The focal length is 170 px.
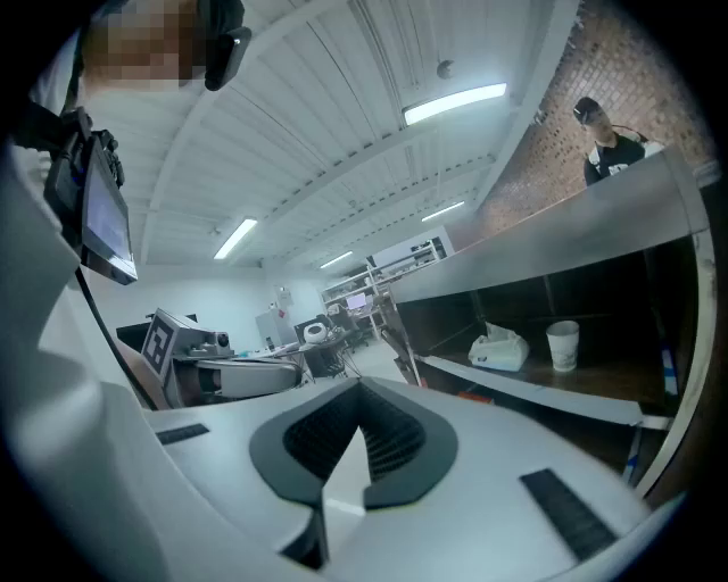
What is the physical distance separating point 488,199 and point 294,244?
4368 mm

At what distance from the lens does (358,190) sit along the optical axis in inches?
101.95

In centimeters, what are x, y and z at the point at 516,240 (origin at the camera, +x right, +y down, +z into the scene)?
(20.6, -6.6, 18.0)

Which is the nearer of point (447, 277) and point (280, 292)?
point (447, 277)

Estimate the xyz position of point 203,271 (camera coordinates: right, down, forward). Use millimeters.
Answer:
(-2941, -347, 2472)

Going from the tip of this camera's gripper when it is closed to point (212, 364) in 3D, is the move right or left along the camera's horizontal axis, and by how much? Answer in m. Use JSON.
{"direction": "left", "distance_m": 0.125}

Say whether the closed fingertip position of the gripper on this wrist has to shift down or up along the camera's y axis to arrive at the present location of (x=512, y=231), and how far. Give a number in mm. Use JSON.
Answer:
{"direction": "up", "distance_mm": 132}

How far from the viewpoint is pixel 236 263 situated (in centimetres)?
311.4

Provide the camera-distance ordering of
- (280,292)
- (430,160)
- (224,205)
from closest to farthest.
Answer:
(224,205) < (430,160) < (280,292)

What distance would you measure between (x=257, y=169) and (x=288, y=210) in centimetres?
75.9

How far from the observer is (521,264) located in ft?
0.607

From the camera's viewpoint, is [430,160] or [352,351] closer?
[430,160]

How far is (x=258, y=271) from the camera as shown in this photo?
11.596 ft

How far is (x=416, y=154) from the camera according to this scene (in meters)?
2.051

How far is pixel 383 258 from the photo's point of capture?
14.040 ft

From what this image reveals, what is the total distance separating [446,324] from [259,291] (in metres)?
3.764

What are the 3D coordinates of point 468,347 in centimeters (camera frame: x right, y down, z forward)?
(36.7, 20.1, 53.0)

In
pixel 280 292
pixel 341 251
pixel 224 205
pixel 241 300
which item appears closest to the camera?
pixel 224 205

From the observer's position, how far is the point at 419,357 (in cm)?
62.7

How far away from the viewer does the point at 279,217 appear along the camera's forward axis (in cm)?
227.9

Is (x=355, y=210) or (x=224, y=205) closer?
(x=224, y=205)

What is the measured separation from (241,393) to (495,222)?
4333 millimetres

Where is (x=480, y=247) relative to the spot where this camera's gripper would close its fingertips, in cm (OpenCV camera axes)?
(19.6, -12.2, 13.5)

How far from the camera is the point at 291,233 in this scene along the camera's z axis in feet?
10.366

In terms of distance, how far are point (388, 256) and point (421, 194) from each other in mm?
1644

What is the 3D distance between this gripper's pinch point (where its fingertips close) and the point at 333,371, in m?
2.538

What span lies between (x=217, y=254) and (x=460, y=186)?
15.762ft
